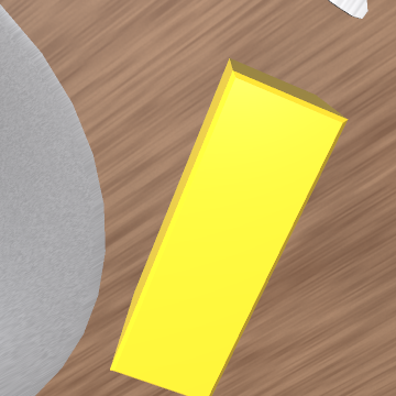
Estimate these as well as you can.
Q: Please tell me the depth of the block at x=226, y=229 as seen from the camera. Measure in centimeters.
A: Approximately 13.7 cm.
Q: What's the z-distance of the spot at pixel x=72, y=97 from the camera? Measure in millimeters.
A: It's about 175 mm away.
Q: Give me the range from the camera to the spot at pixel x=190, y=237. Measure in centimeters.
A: 13.8 cm or so.
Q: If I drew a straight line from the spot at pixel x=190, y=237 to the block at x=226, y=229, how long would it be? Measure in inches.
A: Straight line: 0.4 in.
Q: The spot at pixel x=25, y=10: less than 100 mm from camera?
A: no
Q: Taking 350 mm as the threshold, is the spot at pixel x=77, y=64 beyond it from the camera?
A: no
